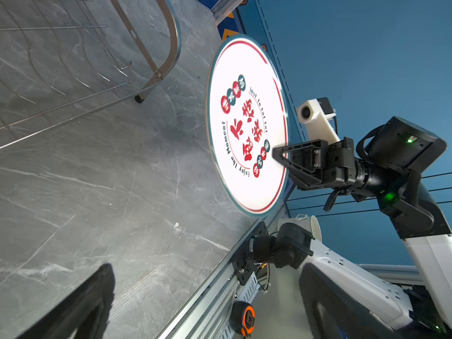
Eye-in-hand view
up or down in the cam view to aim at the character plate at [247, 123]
up

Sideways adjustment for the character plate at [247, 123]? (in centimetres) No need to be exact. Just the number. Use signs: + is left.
-5

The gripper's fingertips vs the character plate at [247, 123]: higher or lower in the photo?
lower

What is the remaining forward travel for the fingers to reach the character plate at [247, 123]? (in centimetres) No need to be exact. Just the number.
17

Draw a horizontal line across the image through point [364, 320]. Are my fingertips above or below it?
above

